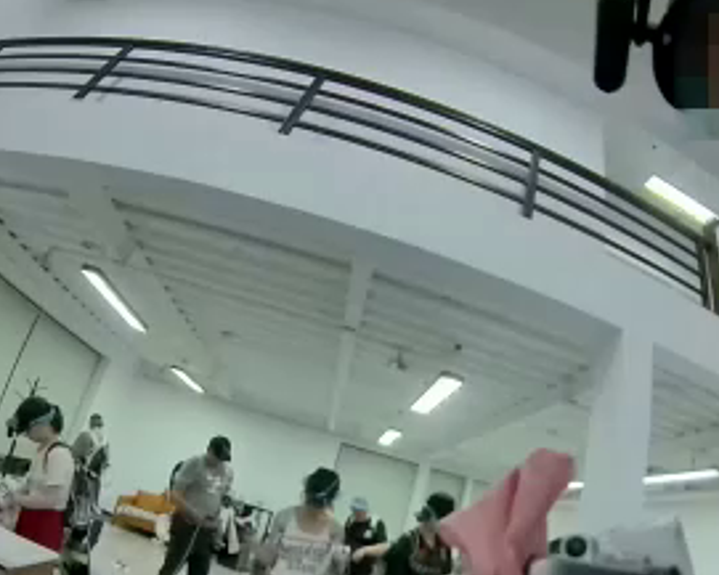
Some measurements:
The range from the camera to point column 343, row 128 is 2.61 meters.
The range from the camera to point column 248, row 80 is 2.75 meters.
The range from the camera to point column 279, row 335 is 3.99 meters.
